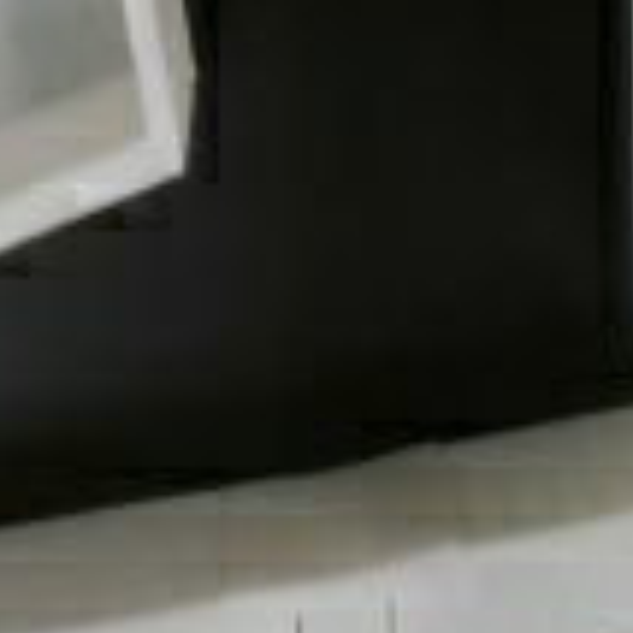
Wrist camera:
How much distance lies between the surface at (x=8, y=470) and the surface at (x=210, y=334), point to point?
1.9 inches.
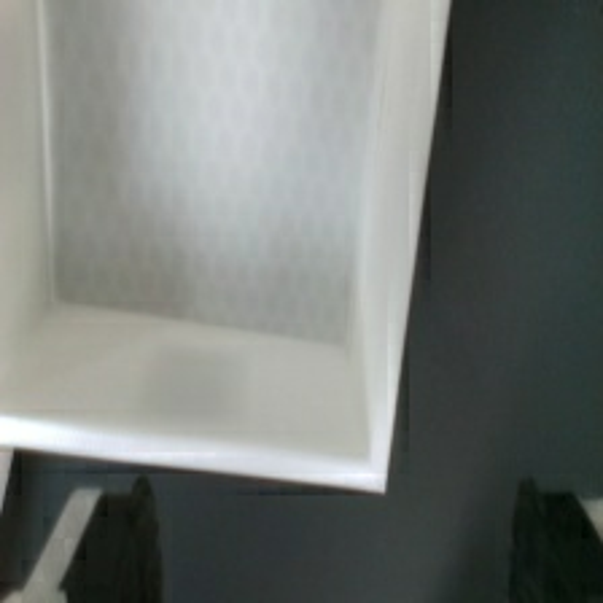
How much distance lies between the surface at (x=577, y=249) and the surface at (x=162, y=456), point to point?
5.5 inches.
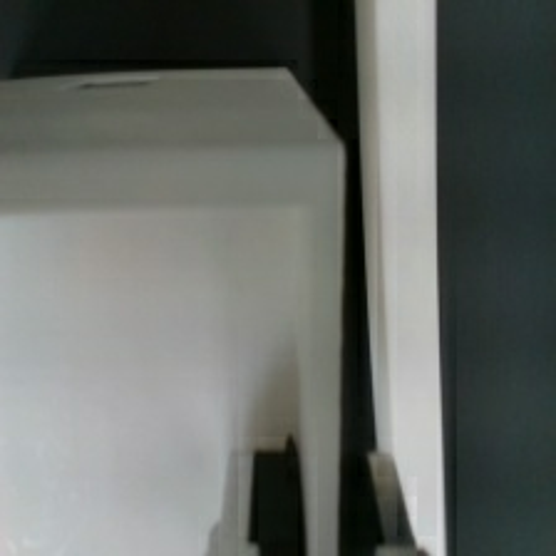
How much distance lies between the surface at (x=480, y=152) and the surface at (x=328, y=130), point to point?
2.7 inches.
